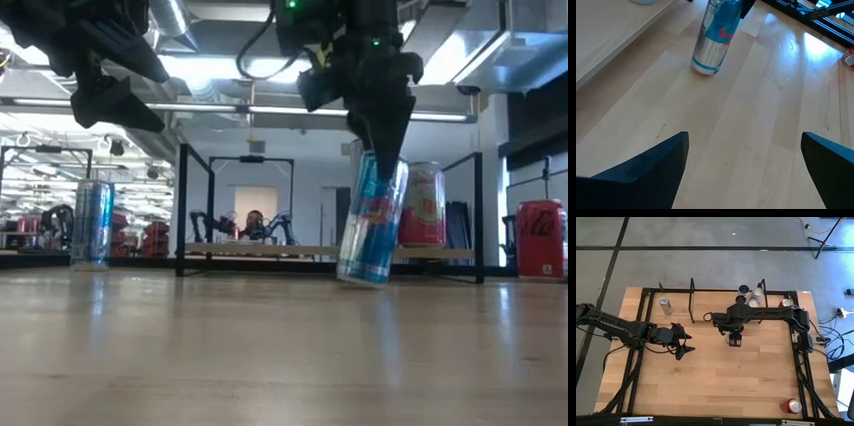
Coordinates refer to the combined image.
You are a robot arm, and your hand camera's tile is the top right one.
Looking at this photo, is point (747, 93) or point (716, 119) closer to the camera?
point (716, 119)

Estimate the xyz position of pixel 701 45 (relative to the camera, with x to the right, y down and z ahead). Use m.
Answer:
(-0.020, -0.089, 0.291)

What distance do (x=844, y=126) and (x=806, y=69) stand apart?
0.154 m

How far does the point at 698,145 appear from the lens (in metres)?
0.267

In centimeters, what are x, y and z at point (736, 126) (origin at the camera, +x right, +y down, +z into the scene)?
(3.4, 3.6, 30.0)

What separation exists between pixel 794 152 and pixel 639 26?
0.320 metres

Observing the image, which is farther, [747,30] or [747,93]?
[747,30]

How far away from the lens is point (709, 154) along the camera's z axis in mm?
264

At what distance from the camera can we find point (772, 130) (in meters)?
0.316

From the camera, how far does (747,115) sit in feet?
1.042

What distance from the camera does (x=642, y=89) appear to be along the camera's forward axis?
0.290 meters

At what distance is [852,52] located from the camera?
47.9 cm

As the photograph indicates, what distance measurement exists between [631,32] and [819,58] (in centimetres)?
44.5

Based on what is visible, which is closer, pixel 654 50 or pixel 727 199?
pixel 727 199

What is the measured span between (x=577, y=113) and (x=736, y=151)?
0.216 meters

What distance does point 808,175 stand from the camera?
289 millimetres

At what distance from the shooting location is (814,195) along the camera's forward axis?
27.4 cm

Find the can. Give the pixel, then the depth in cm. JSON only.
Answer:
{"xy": [713, 40], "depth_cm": 27.6}
